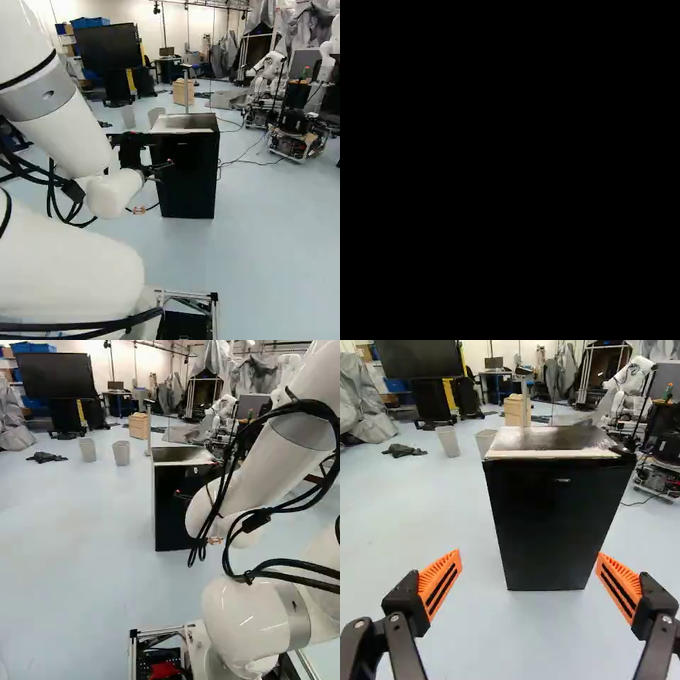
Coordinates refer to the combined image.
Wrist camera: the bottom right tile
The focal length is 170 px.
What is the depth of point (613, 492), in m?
0.585
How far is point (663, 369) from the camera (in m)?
2.476
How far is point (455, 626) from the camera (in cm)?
87.8
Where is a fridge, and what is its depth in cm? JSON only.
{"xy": [549, 526], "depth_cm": 68.3}
